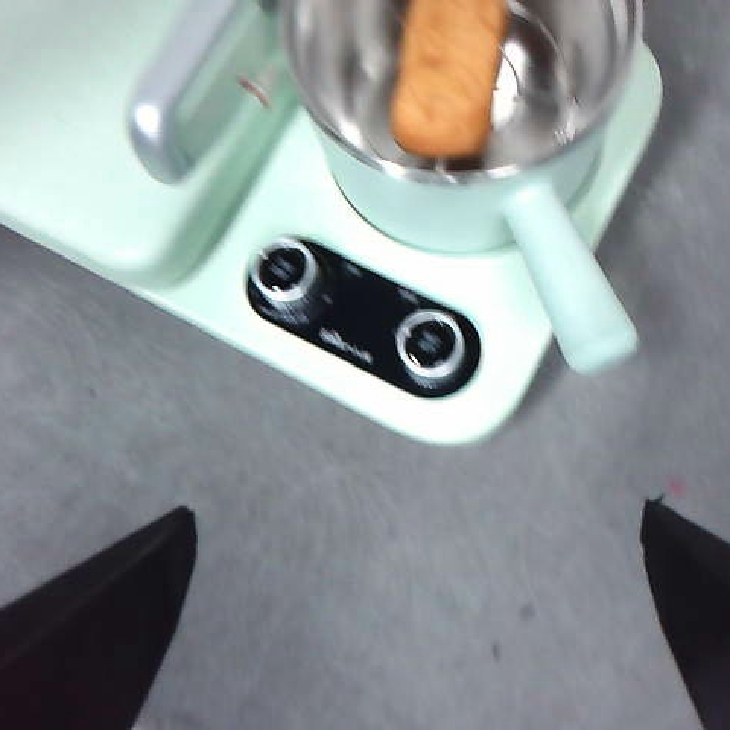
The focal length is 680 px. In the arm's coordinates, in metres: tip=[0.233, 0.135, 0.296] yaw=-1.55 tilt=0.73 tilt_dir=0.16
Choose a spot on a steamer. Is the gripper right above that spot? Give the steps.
Steamer: at (444, 210)
Where the gripper would land: (476, 587)
Error right in the image ≈ -0.007 m
Error up in the image ≈ 0.158 m
Image right, in the arm's axes = (cos(yaw), sin(yaw)) = (cos(-1.55), sin(-1.55)) = (0.021, -1.000)
Image up, in the arm's axes = (-sin(yaw), cos(yaw)) = (1.000, 0.021)
Move = error right × image right + error up × image up = -0.007 × (0.021, -1.000) + 0.158 × (1.000, 0.021) = (0.158, 0.010) m
New position = tip + move = (0.233, 0.135) + (0.158, 0.010) = (0.391, 0.145) m
Distance to move = √(0.158² + 0.010²) = 0.158 m
Lined up (within 0.02 m)? 0.158 ≥ 0.02, so no
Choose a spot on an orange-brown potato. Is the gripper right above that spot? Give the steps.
Orange-brown potato: at (449, 72)
Where the gripper would land: (476, 587)
Error right in the image ≈ -0.003 m
Error up in the image ≈ 0.206 m
Image right, in the arm's axes = (cos(yaw), sin(yaw)) = (cos(-1.55), sin(-1.55)) = (0.021, -1.000)
Image up, in the arm's axes = (-sin(yaw), cos(yaw)) = (1.000, 0.021)
Move = error right × image right + error up × image up = -0.003 × (0.021, -1.000) + 0.206 × (1.000, 0.021) = (0.206, 0.007) m
New position = tip + move = (0.233, 0.135) + (0.206, 0.007) = (0.439, 0.142) m
Distance to move = √(0.206² + 0.007²) = 0.206 m
Lined up (within 0.02 m)? 0.206 ≥ 0.02, so no
